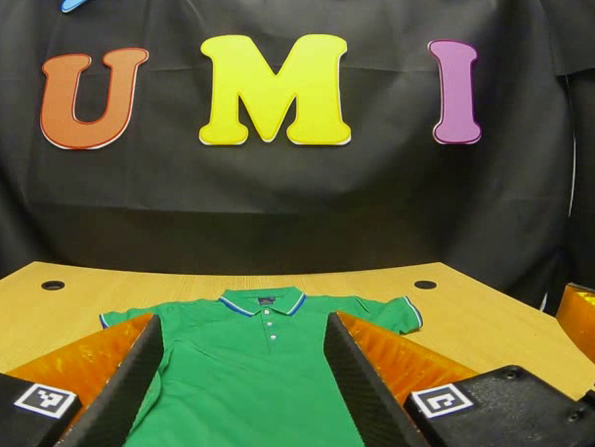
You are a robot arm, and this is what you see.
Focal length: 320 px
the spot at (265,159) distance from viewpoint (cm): 63
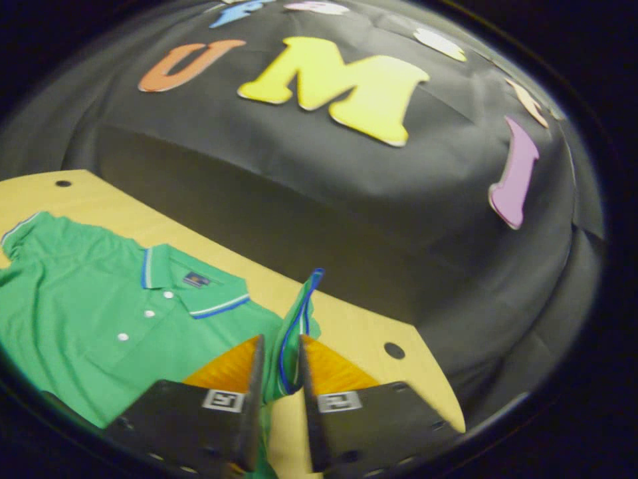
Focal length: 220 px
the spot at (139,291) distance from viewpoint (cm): 18
